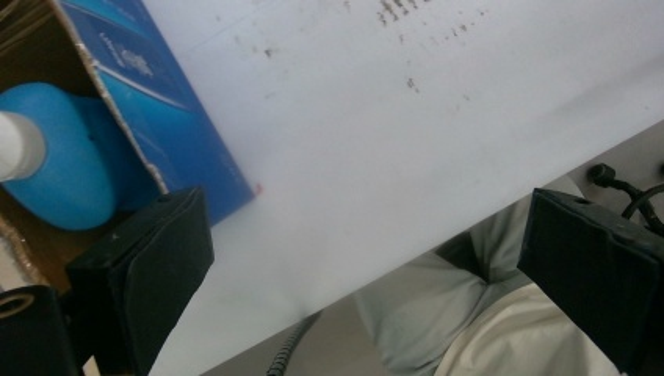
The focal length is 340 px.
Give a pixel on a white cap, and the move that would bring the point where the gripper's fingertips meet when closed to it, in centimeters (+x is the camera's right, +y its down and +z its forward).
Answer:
(18, 144), offset (-15.3, -2.7, 4.1)

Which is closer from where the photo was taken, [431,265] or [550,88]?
[550,88]

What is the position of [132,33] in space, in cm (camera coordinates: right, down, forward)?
(-14.9, -11.5, 25.1)

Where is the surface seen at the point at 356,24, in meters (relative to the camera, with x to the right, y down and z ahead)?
(0.023, -0.161, 0.332)

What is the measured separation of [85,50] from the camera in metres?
0.176

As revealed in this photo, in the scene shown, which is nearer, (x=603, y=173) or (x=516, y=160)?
(x=516, y=160)

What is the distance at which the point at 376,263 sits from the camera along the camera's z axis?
14.19 inches

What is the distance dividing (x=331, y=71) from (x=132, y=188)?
21.1 cm

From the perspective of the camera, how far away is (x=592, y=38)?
0.340 meters

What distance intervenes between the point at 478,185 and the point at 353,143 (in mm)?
138

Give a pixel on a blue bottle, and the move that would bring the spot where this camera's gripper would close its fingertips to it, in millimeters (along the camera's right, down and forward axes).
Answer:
(66, 160), offset (-148, -22, 62)

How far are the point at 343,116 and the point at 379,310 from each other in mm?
306

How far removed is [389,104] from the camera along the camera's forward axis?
0.342m

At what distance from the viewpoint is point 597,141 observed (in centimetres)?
35.2

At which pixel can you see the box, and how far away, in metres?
(168, 118), 0.240 metres

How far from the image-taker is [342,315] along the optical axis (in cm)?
99.6

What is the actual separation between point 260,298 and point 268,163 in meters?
0.144

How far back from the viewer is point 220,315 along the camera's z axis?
0.363 m

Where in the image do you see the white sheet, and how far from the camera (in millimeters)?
[407,124], 345 millimeters

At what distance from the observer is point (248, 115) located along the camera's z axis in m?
0.340
